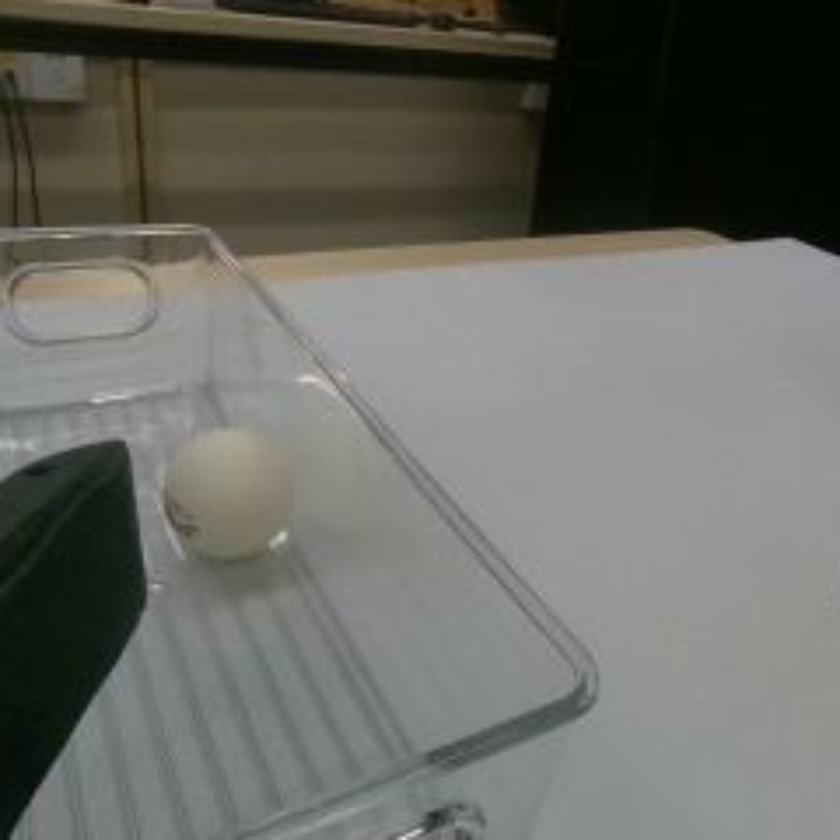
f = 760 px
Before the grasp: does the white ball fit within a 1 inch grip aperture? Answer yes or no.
no
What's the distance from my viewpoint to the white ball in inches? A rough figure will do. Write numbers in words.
nine inches
